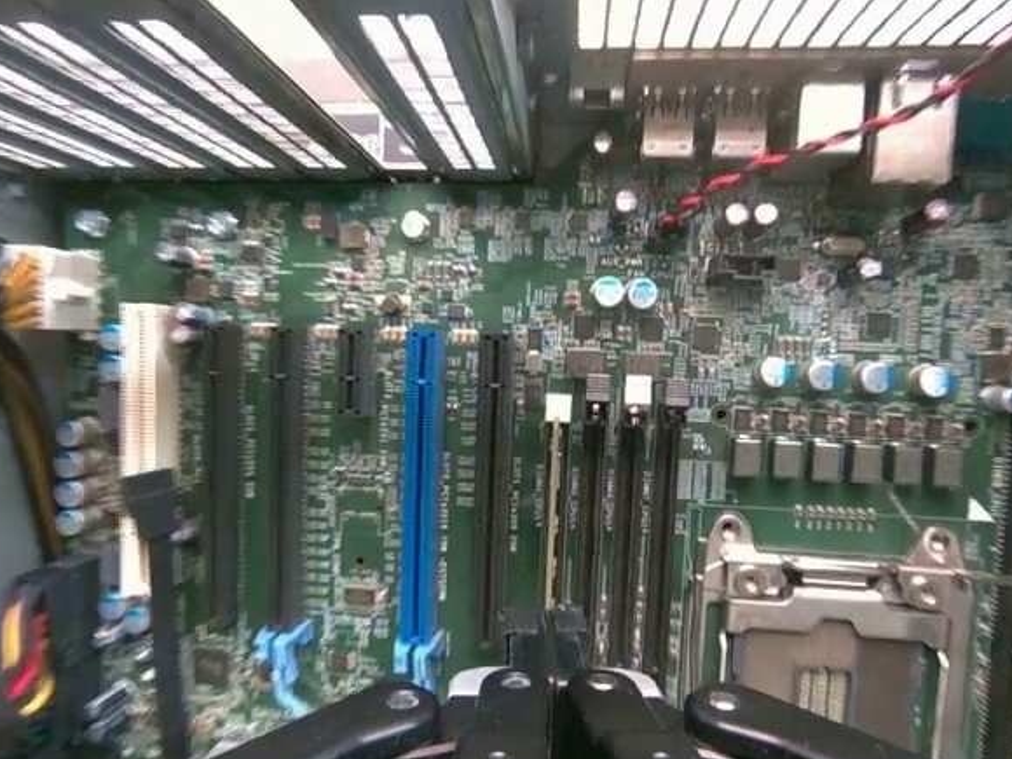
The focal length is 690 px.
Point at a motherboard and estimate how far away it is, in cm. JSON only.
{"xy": [445, 412], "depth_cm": 20.1}
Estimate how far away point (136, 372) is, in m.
0.195
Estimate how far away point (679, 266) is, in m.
0.191
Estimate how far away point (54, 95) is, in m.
0.137
